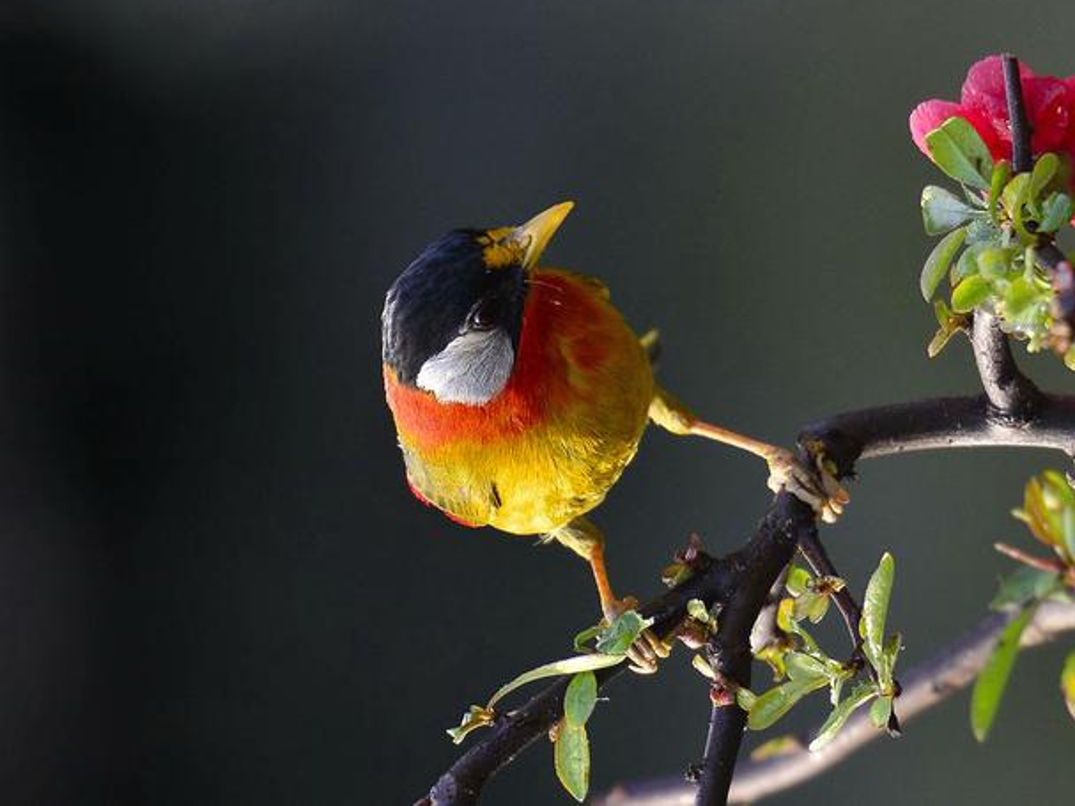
Question: Would you mind estimating how wide the bird at pixel (535, 397) is?
Answer: 2.3 inches.

